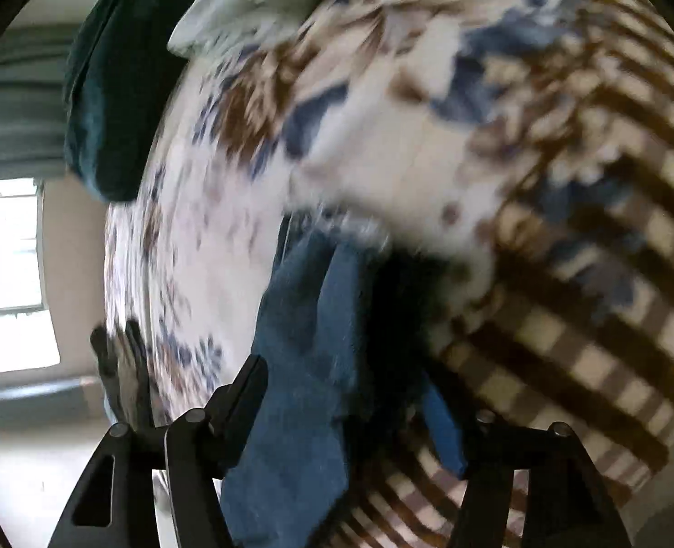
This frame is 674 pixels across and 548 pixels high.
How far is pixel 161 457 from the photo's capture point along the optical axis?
5.3 cm

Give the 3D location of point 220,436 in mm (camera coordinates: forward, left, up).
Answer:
(62, 32, -44)

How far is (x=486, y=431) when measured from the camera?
0.188 feet

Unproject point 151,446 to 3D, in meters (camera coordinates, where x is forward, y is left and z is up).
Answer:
(0.053, 0.053, -0.047)

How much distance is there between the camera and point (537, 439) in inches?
1.94

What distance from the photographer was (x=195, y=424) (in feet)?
0.200

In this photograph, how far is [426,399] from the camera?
0.083 meters

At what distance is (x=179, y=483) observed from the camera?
4.0 centimetres

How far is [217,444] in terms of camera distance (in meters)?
0.060

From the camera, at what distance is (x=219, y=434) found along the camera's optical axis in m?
0.062
